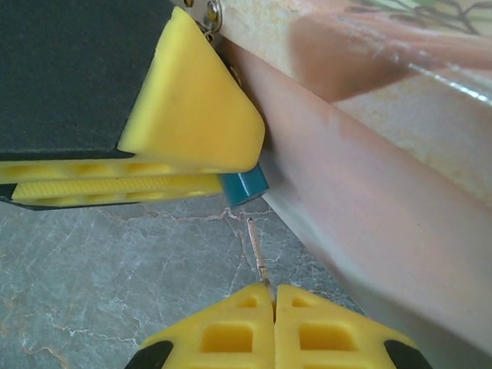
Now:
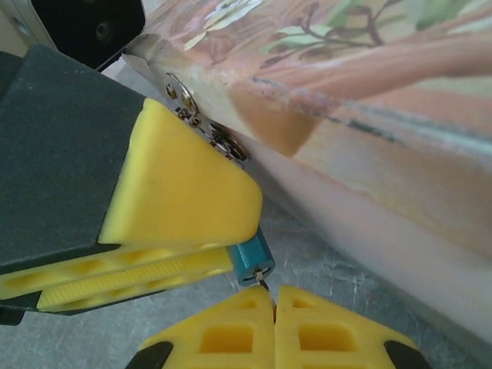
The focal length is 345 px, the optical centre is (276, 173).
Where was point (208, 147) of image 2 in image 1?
moved
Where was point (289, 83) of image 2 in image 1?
moved
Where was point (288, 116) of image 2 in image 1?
moved
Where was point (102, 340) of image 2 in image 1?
[84, 267]
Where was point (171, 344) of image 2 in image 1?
on the gripper
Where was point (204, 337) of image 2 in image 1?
on the gripper
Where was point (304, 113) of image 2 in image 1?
moved
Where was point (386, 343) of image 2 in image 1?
on the gripper
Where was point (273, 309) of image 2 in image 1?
on the gripper
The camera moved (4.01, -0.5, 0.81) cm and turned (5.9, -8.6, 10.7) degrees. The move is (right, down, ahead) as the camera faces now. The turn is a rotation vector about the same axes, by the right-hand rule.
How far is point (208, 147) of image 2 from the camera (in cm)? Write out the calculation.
Same point in image 1: it moved, so can't triangulate
Depth ≈ 8.6 cm
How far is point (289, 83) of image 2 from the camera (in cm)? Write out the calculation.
Same point in image 1: it moved, so can't triangulate
Depth ≈ 6.6 cm
